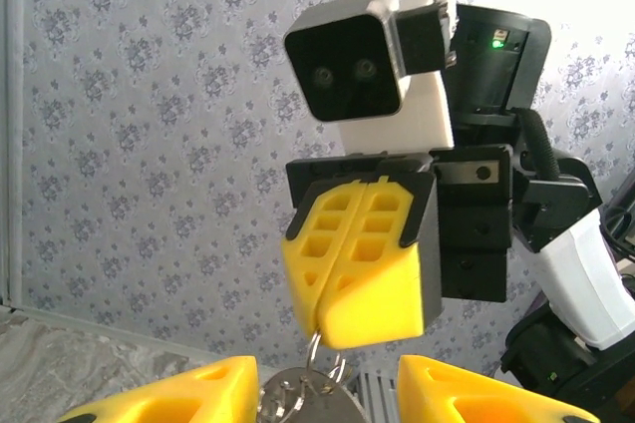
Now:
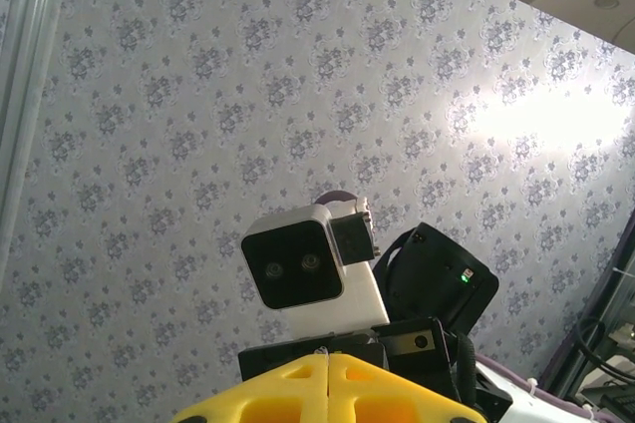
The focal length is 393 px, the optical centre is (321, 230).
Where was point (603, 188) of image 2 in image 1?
out of view
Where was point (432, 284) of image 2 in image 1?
moved
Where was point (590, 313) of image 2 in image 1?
[618, 204]
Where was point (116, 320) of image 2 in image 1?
[136, 213]
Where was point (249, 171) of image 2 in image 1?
[260, 51]
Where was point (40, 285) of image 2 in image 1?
[58, 179]
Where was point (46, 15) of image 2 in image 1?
out of view
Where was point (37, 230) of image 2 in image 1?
[46, 122]
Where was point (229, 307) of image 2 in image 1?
[246, 200]
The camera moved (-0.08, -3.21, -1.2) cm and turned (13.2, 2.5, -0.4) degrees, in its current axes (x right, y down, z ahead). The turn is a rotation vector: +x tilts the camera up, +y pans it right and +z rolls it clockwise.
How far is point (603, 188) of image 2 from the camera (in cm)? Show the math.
Match in image 1: out of view, so can't triangulate
Depth ≈ 66.8 cm
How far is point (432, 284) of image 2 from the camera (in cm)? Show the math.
Match in image 1: it moved, so can't triangulate
Depth ≈ 25.1 cm
